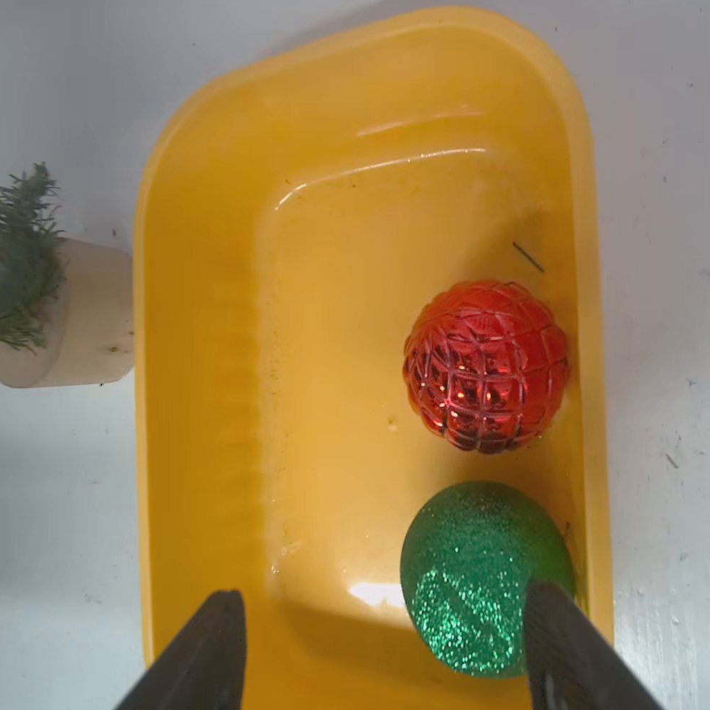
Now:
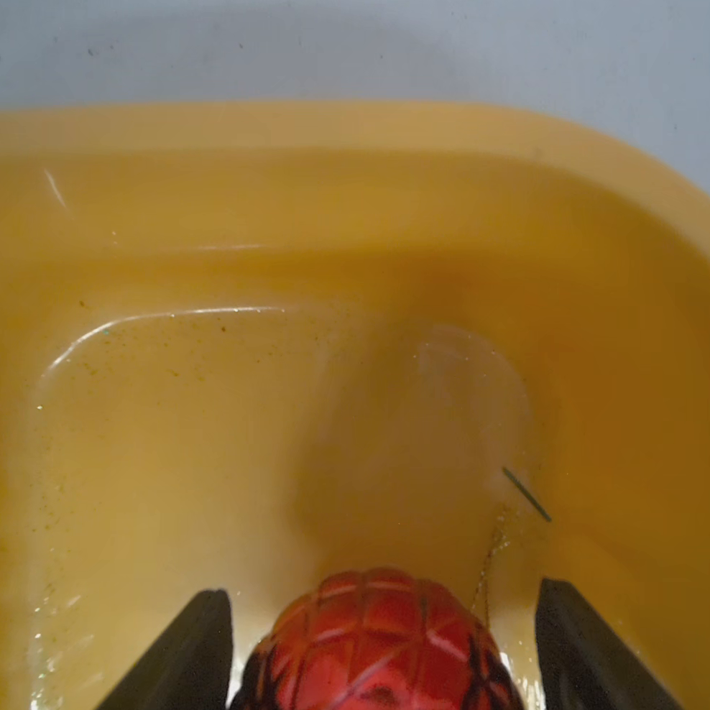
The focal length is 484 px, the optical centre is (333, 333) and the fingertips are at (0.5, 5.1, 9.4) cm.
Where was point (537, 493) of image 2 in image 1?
[534, 255]
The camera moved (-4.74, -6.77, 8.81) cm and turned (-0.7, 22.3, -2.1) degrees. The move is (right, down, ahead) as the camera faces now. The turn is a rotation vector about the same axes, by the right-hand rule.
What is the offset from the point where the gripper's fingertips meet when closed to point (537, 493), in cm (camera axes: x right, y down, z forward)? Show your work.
Match in image 1: (534, 255)
Lens distortion: small, but non-square pixels can throw off triangulation
Depth ≈ 12.1 cm
Right of the camera ≈ 5.1 cm
Down from the camera ≈ 3.7 cm
Offset = (right, down, depth) − fingertips = (5.1, 3.7, 12.1) − (0.5, 5.1, 9.4) = (4.6, -1.4, 2.7) cm
Would closing now pinch that exact spot? no
